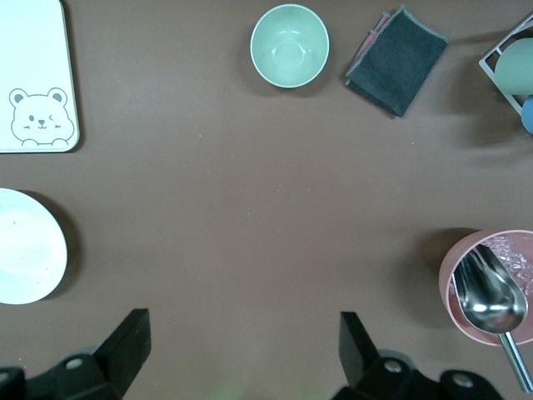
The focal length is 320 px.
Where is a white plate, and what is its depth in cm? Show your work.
Pixel: (32, 239)
Endpoints: (33, 199), (33, 301)
Size in pixels = 301 − 199 = 102 px
True size ≈ 19.8 cm
Distance from the camera = focal length × true size / size in pixels = 320 × 19.8 / 102 = 62.1 cm
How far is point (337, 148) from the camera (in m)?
0.567
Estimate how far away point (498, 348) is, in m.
0.626
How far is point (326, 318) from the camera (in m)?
0.628
